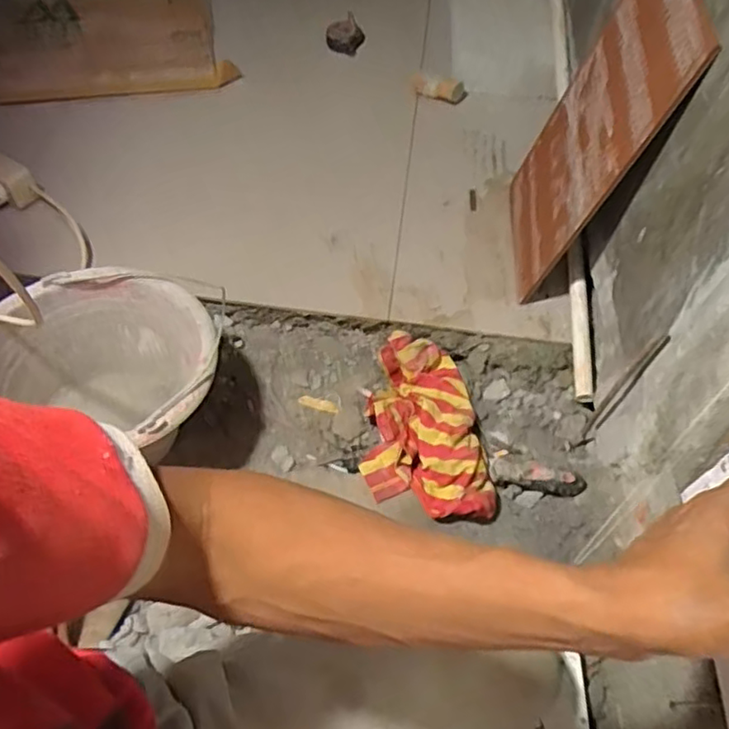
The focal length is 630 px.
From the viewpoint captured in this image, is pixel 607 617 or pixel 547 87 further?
pixel 547 87

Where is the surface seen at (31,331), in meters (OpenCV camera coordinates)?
(-0.409, -0.041, 0.776)

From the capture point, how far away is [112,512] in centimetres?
28.5

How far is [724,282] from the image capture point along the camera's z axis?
53.1 centimetres

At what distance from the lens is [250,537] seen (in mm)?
342

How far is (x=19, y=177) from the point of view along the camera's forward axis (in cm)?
94.9

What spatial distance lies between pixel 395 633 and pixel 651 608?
0.420 feet

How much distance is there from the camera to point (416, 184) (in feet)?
3.760

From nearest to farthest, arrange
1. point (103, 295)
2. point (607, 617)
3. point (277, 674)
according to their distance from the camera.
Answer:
point (607, 617) → point (277, 674) → point (103, 295)

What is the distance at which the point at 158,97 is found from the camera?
1.181m

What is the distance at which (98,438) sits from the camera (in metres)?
0.308

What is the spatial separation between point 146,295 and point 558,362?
1.816 feet

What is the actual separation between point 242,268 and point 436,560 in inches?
54.20

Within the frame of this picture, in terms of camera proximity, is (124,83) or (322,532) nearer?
(322,532)

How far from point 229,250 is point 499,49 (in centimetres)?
78.1

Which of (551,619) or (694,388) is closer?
(551,619)

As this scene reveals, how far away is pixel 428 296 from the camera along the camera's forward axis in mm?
916

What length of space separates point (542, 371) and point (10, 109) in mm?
1087

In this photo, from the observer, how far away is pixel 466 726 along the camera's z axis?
0.547 meters

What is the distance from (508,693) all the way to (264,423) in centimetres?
45.2

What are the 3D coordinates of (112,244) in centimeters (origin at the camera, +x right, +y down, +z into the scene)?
(-62.5, -29.7, 156.2)

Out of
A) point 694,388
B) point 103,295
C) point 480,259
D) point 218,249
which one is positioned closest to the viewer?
point 694,388

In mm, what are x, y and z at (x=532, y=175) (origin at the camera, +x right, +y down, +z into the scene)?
(253, -286, 951)
